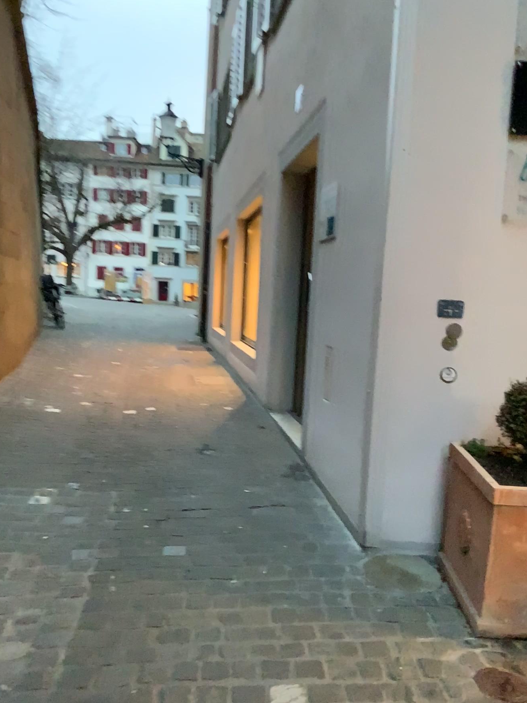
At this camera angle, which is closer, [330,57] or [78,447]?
[330,57]

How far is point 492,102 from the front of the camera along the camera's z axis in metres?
2.69

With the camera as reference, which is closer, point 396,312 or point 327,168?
point 396,312

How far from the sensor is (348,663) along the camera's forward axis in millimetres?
2040

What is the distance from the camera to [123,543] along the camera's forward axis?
2884mm

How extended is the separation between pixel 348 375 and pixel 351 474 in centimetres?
46

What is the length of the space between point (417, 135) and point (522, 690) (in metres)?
2.12

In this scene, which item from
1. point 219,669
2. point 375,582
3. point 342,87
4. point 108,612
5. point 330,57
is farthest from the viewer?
point 330,57

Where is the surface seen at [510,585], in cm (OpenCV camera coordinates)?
(87, 83, 223)

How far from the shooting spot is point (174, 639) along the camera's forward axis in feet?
7.06

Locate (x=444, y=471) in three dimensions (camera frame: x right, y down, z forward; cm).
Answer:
(79, 53, 277)

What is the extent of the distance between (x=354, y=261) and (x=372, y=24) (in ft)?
3.81

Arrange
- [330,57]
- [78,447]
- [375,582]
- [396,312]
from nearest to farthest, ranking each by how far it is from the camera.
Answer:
[375,582], [396,312], [330,57], [78,447]

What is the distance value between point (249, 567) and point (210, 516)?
58 centimetres

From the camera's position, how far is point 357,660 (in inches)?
81.0

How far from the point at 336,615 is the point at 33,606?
111cm

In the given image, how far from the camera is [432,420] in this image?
2.81 meters

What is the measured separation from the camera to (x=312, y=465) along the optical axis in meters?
3.94

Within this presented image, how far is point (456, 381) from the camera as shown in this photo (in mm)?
2802

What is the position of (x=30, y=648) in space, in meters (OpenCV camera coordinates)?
(-0.76, 0.97, 2.09)

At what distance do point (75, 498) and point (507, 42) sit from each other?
3010mm

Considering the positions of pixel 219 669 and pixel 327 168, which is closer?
pixel 219 669

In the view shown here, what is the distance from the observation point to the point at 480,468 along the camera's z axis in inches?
93.0
